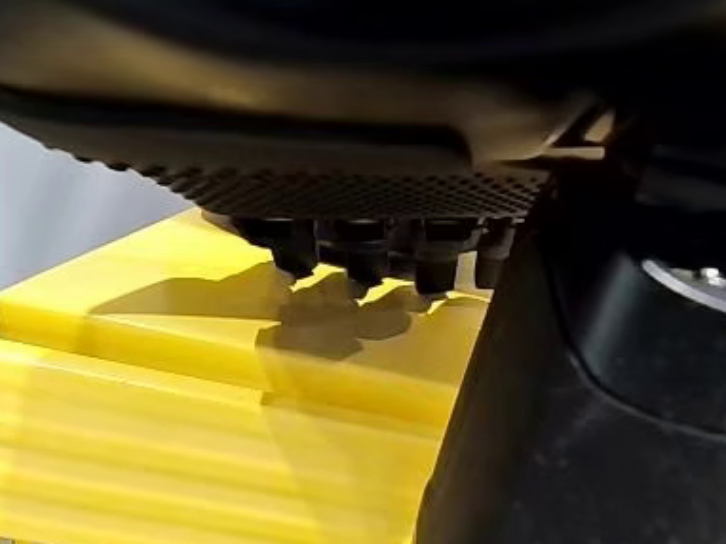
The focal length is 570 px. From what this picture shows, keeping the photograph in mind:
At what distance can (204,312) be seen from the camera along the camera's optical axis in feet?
0.446

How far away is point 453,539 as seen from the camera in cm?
6.7

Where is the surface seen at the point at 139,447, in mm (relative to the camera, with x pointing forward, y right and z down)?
(123, -47, 38)

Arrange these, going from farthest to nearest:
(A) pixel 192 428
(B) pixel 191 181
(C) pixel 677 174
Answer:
(A) pixel 192 428, (B) pixel 191 181, (C) pixel 677 174

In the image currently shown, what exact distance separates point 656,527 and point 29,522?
0.452 feet

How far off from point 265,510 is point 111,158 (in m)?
0.087

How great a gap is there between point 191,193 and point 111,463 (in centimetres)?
7.3

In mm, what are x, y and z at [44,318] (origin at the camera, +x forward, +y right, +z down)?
(128, -68, 10)

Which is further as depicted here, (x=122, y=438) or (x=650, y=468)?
(x=122, y=438)

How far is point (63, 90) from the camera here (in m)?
0.056

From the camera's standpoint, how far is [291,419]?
117 millimetres

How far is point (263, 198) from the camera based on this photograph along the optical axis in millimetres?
86

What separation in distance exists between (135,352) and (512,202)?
8.8cm

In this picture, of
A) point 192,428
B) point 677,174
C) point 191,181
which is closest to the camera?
point 677,174

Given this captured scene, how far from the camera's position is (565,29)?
0.149 feet

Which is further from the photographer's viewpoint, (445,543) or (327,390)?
(327,390)

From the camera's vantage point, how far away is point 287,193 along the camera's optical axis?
8.2 cm

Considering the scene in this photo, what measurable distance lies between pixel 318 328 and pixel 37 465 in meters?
0.067

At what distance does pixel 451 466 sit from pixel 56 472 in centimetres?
9.9

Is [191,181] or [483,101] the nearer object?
[483,101]

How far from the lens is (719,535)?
0.177ft

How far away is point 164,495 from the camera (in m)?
0.126

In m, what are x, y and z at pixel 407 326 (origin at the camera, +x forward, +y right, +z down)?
(0.146, 0.011, 0.014)
